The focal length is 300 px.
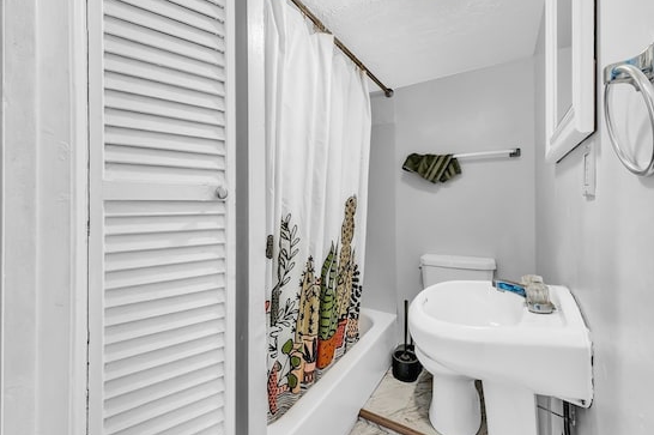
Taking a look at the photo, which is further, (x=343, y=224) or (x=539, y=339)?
(x=343, y=224)

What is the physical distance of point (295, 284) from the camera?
122cm

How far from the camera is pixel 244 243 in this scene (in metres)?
0.62

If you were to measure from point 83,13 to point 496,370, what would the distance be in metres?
1.05

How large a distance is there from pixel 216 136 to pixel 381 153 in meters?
1.78

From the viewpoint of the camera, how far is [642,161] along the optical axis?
1.52 feet

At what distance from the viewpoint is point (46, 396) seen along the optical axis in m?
0.39

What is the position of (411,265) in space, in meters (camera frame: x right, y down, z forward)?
(0.58, 0.32, 2.12)

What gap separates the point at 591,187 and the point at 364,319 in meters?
1.64

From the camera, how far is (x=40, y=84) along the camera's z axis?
0.37 m

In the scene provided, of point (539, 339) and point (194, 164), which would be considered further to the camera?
point (539, 339)

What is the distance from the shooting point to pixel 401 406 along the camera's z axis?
5.21 ft

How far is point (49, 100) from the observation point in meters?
0.38

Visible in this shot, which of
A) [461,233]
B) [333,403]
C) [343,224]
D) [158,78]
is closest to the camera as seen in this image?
[158,78]

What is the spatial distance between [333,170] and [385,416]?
1215 mm

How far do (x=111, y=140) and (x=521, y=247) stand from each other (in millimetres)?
2044

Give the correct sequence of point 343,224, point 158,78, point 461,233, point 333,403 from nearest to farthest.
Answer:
point 158,78 → point 333,403 → point 343,224 → point 461,233

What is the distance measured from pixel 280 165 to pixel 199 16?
1.94 ft

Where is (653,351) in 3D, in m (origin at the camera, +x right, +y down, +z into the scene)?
(0.46, 0.19, 0.44)

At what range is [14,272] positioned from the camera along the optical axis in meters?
0.37

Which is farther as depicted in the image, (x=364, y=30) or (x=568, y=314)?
(x=364, y=30)

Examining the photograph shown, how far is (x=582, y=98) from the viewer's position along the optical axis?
697 mm

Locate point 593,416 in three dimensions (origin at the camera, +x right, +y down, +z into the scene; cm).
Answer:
(61, 45, 72)
